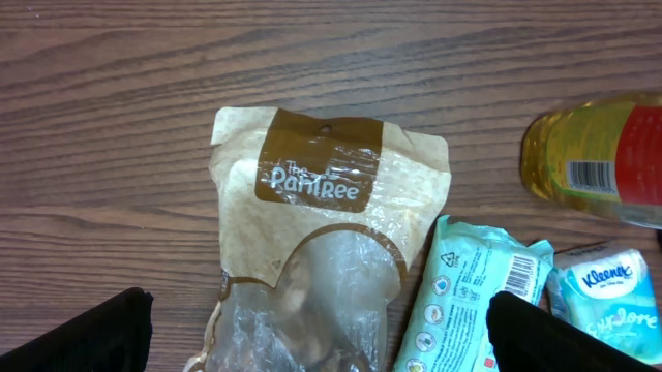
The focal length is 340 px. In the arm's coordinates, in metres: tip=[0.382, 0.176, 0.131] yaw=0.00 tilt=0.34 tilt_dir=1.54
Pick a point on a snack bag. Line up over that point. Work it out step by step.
Snack bag: at (332, 184)
Going straight down, the gripper lands at: (326, 225)
Offset right in the picture: about 0.004 m
Offset up in the picture: about 0.026 m
Picture right, in the arm's axes = (cos(yaw), sin(yaw)) = (cos(0.00), sin(0.00)) = (1.000, 0.000)
Picture up, in the arm's axes = (-sin(yaw), cos(yaw)) = (0.000, 1.000)
Move = offset right * picture right + offset up * picture up = 0.004 * (1.000, 0.000) + 0.026 * (0.000, 1.000) = (0.004, 0.026) m
Target = tip + move = (0.382, 0.176) + (0.004, 0.026) = (0.386, 0.202) m
Length of the move = sqrt(0.004^2 + 0.026^2) = 0.026 m
Lined up before the move (within 0.02 m)? 0.026 >= 0.02, so no
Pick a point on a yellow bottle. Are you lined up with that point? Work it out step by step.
Yellow bottle: at (592, 151)
Going straight down, the gripper lands at: (326, 225)
Offset right in the picture: about 0.131 m
Offset up in the picture: about 0.046 m
Picture right, in the arm's axes = (cos(yaw), sin(yaw)) = (cos(0.00), sin(0.00)) = (1.000, 0.000)
Picture up, in the arm's axes = (-sin(yaw), cos(yaw)) = (0.000, 1.000)
Move = offset right * picture right + offset up * picture up = 0.131 * (1.000, 0.000) + 0.046 * (0.000, 1.000) = (0.131, 0.046) m
Target = tip + move = (0.382, 0.176) + (0.131, 0.046) = (0.513, 0.222) m
Length of the move = sqrt(0.131^2 + 0.046^2) = 0.139 m
Lined up (within 0.02 m)? 0.139 >= 0.02, so no
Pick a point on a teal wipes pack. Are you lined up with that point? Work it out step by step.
Teal wipes pack: at (481, 264)
Going straight down, the gripper lands at: (326, 225)
Offset right in the picture: about 0.099 m
Offset up in the picture: about -0.025 m
Picture right, in the arm's axes = (cos(yaw), sin(yaw)) = (cos(0.00), sin(0.00)) = (1.000, 0.000)
Picture up, in the arm's axes = (-sin(yaw), cos(yaw)) = (0.000, 1.000)
Move = offset right * picture right + offset up * picture up = 0.099 * (1.000, 0.000) + (-0.025) * (0.000, 1.000) = (0.099, -0.025) m
Target = tip + move = (0.382, 0.176) + (0.099, -0.025) = (0.481, 0.151) m
Length of the move = sqrt(0.099^2 + (-0.025)^2) = 0.102 m
Lined up (within 0.02 m)? 0.102 >= 0.02, so no
